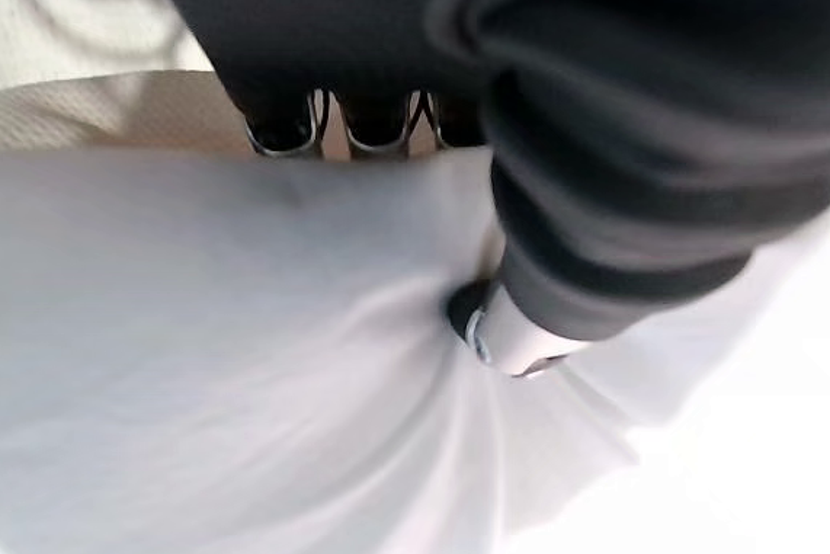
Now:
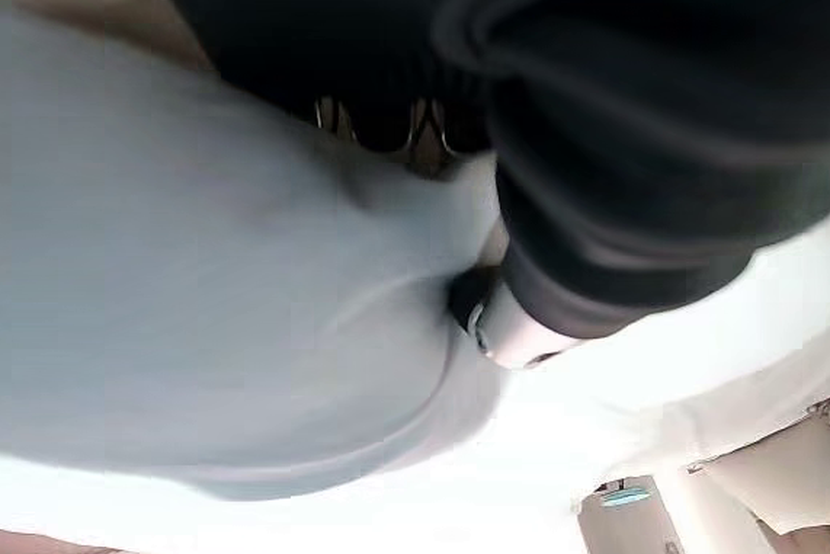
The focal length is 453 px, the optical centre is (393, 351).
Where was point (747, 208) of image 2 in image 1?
on the gripper
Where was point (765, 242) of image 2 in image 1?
on the gripper
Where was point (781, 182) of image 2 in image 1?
on the gripper
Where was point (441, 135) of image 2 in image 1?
moved
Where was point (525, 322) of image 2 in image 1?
moved
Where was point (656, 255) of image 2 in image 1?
on the gripper
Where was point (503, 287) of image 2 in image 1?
on the gripper
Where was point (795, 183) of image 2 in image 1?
on the gripper
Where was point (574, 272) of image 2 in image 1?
on the gripper
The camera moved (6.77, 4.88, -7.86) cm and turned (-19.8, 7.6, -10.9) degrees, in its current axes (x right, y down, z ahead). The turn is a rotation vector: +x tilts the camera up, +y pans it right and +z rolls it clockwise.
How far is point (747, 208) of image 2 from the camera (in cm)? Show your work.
In image 1: it moves with the camera, so can't triangulate
Estimated depth ≈ 6.6 cm
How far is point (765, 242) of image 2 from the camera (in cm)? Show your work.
In image 1: it moves with the camera, so can't triangulate
Estimated depth ≈ 7.1 cm
